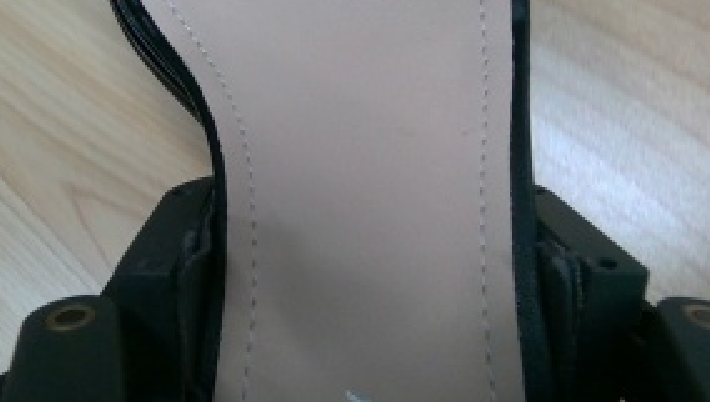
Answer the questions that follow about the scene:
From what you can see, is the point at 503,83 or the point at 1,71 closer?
the point at 503,83

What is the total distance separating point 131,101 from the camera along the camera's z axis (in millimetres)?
157

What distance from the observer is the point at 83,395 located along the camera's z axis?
0.169ft

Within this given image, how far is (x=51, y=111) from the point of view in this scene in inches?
6.28

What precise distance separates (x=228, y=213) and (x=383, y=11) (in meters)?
0.040

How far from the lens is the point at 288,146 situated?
0.266 ft

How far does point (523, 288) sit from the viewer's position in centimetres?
7.8

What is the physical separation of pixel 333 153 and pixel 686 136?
10.4 centimetres

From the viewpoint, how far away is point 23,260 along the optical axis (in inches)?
6.18

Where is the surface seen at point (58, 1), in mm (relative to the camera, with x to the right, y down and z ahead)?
(-94, -63, 162)

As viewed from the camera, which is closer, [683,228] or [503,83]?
[503,83]

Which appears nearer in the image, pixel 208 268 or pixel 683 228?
pixel 208 268

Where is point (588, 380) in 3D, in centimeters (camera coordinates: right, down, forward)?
(3.0, 2.4, 7.5)

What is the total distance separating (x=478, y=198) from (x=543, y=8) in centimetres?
8.9

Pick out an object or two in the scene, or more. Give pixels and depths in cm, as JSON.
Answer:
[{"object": "insole", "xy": [366, 171], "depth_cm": 8.1}]

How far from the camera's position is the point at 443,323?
76mm

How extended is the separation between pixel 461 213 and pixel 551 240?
0.51 inches

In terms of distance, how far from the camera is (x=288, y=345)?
0.075m
